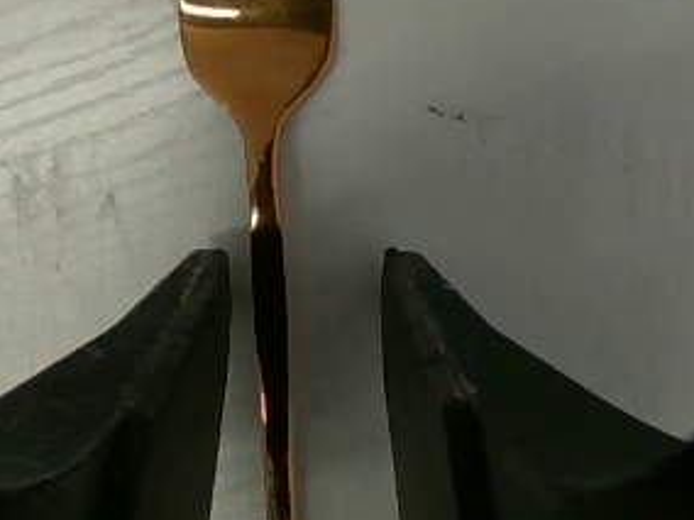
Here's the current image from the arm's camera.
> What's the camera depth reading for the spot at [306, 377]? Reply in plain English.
Maybe 15.6 centimeters.
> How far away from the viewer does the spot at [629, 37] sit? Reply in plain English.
Maybe 14.6 centimeters.
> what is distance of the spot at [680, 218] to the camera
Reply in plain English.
It's roughly 15.3 centimeters from the lens.
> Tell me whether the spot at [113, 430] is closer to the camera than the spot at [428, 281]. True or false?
true
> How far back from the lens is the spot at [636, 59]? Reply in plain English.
14.7 centimeters or so.
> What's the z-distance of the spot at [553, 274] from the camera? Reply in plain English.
15.4 centimeters from the camera.
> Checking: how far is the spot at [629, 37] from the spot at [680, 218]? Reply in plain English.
They're about 3.0 centimeters apart.
